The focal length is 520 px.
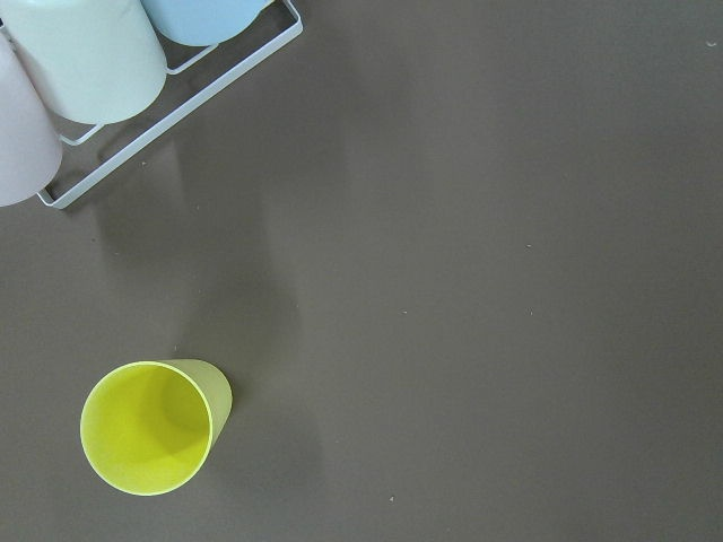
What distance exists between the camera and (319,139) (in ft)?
1.25

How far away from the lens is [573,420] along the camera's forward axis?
37.3 centimetres

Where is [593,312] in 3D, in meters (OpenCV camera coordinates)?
(0.166, 0.028, 0.375)

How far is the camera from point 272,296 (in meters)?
0.38

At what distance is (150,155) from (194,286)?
0.10 metres

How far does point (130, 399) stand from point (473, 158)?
0.936 ft

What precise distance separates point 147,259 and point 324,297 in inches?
5.19

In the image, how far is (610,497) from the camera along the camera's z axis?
0.37 metres

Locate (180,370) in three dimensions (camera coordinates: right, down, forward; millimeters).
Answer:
(-102, 55, 295)

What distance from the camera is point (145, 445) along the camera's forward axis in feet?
1.10

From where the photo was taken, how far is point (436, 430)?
1.226ft

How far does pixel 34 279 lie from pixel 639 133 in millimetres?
452

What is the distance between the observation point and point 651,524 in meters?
0.37

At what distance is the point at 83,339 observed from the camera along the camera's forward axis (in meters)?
0.38

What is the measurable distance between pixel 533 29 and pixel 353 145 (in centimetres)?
15.6

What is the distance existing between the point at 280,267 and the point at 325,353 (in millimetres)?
71

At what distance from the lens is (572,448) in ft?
1.22

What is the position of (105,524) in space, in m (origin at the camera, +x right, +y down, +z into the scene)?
(-0.184, 0.181, 0.375)
